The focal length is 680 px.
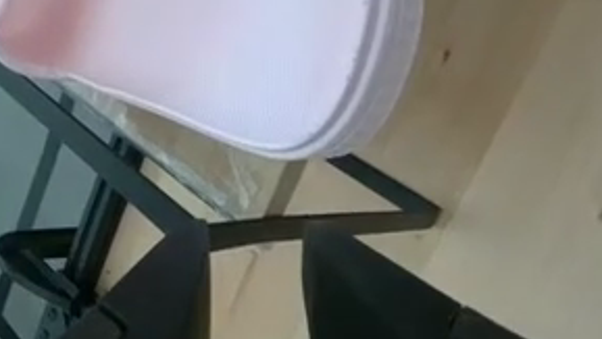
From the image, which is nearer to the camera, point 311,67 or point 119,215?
point 311,67

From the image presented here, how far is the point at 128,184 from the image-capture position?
8.70 inches

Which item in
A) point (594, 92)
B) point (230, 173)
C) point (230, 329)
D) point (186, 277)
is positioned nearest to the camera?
point (186, 277)

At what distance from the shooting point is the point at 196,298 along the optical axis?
80 millimetres

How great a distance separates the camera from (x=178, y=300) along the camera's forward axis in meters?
0.076

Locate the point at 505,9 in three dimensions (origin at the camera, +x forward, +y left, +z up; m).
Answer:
(0.338, -0.096, 0.077)

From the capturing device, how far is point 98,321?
7.0 centimetres

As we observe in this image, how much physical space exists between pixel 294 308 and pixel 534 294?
13.5 cm

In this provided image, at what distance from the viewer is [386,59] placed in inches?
7.03

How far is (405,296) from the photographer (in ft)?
0.268

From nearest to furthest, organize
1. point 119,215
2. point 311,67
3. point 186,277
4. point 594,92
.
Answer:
point 186,277, point 311,67, point 594,92, point 119,215

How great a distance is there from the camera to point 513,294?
33.8cm

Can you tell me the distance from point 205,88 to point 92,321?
0.146 m

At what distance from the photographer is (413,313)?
77mm

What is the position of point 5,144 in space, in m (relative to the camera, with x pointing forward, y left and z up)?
(2.061, 0.954, 0.079)

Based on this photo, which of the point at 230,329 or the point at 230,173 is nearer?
the point at 230,173

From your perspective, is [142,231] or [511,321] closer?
[511,321]

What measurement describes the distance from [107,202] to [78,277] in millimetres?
66

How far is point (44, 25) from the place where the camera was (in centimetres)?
23.7

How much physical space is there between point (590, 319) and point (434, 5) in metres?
0.166

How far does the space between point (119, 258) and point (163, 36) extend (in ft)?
1.012

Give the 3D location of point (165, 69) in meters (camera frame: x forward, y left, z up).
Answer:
(0.220, 0.046, 0.033)

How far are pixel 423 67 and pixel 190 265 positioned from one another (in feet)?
0.956
